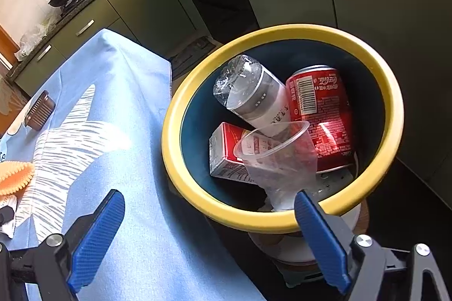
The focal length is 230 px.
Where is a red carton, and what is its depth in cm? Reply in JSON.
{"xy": [223, 148], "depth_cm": 24.8}
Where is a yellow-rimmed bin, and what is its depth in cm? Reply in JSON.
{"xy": [170, 144], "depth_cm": 22.2}
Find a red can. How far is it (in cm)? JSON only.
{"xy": [321, 113], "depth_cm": 22.1}
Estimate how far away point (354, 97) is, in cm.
22.2
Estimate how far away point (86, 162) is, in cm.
19.2
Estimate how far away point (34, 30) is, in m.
1.33
